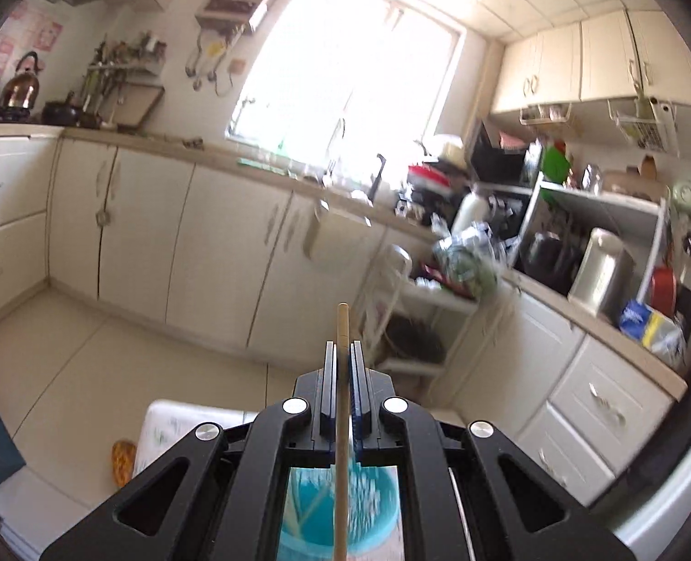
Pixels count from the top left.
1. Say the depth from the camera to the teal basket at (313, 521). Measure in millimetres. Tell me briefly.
Depth: 206 mm.
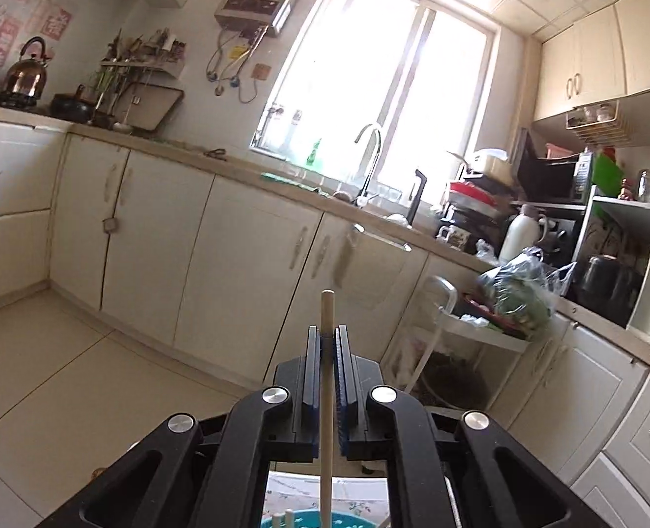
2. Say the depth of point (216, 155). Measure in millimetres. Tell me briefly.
Depth: 1336 mm.
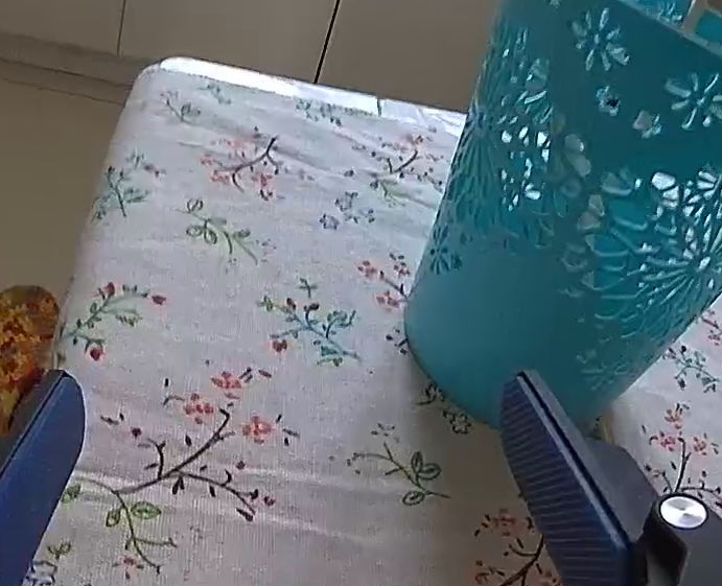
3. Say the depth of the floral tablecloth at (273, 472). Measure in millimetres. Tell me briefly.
Depth: 199 mm.
